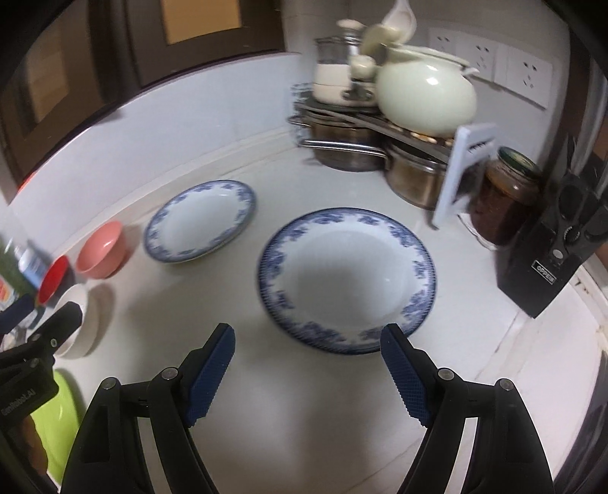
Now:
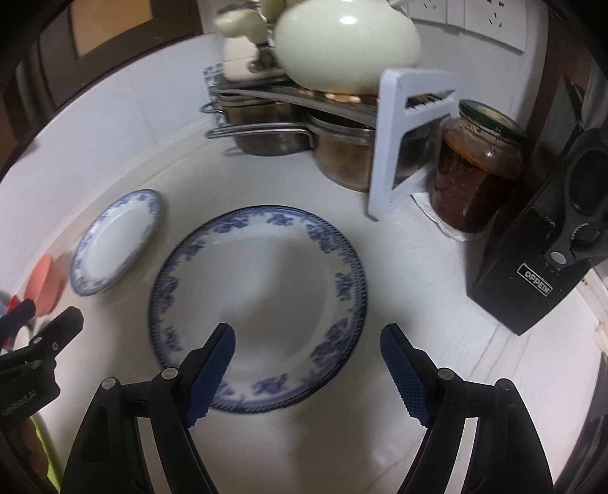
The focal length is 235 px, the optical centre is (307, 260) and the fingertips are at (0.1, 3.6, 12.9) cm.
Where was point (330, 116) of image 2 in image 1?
[411, 148]
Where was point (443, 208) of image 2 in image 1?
[481, 226]
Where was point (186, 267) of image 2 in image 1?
[292, 246]
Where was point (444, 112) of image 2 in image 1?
[486, 154]
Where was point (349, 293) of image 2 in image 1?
[424, 274]
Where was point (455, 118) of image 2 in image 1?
[494, 160]
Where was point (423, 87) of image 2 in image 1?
[479, 138]
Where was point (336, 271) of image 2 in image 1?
[412, 259]
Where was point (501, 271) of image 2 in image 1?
[521, 266]
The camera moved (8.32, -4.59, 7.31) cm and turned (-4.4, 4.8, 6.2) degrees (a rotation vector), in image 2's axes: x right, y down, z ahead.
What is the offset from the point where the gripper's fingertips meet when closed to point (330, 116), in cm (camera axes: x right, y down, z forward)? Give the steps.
In image 1: (411, 148)
Lens distortion: too large to triangulate
Estimated depth ≈ 22.3 cm
Right of the camera ≈ 2.5 cm
Down from the camera ≈ -15.9 cm
From the fingertips = (right, down, depth) - fingertips = (2.5, -15.9, 22.3) - (0.1, 3.6, 12.9) = (2.4, -19.5, 9.4) cm
Between the fingers? no
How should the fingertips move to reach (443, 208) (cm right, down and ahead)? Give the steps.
In image 1: (481, 226)
Lens distortion: too large to triangulate
Estimated depth ≈ 23.9 cm
Right of the camera ≈ 16.1 cm
Down from the camera ≈ -6.1 cm
From the fingertips = (right, down, depth) - fingertips = (16.1, -6.1, 23.9) - (0.1, 3.6, 12.9) = (16.0, -9.7, 11.0) cm
Between the fingers? no
